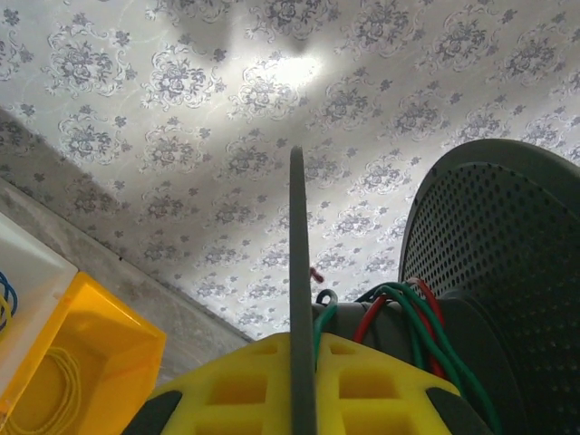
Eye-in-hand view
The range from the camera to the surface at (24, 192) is 41.4 centimetres.
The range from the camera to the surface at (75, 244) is 43.3 centimetres.
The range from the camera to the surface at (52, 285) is 30.4 centimetres.
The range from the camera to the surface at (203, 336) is 57.4 centimetres.
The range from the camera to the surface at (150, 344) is 37.9 centimetres.
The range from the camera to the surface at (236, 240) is 51.9 centimetres.
